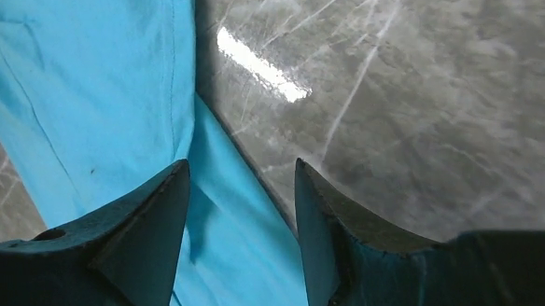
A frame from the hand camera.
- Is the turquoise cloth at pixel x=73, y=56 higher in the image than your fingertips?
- yes
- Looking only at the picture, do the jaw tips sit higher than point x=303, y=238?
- yes
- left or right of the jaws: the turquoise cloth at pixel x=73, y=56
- left
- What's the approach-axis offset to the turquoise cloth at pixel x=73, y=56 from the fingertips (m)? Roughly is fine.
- ~0.10 m
